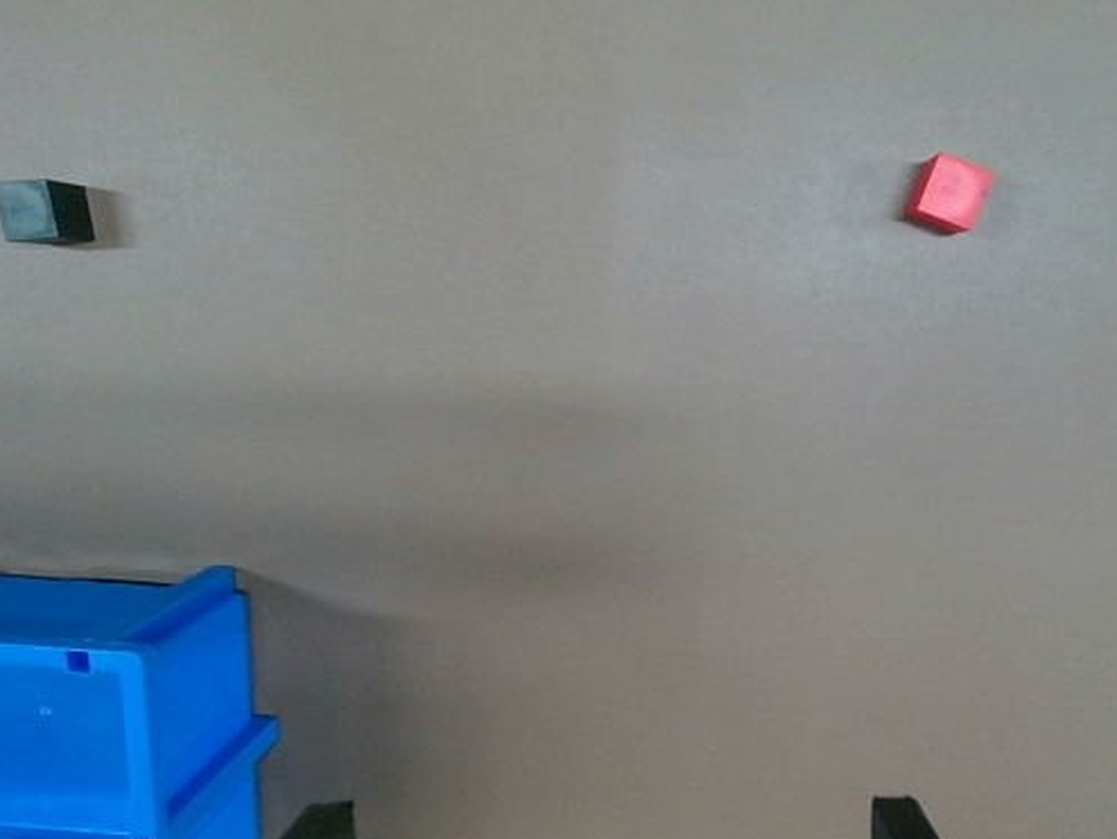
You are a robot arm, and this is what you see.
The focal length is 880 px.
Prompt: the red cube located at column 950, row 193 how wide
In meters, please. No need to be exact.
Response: approx. 0.04 metres

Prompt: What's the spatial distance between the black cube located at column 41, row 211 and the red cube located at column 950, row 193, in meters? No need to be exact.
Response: approx. 0.55 metres

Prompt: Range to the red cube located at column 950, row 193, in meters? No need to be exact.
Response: approx. 0.52 metres

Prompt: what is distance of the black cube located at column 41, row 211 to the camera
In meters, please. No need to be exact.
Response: approx. 0.53 metres

